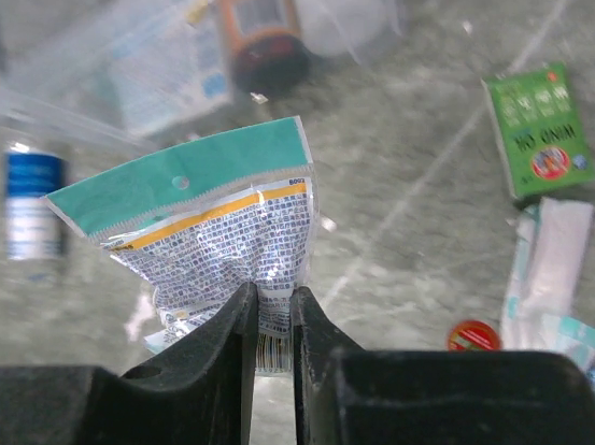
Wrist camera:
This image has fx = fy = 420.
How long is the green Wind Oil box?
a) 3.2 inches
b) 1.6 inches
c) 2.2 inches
c)
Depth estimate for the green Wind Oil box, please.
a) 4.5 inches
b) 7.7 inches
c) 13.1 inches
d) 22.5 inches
b)
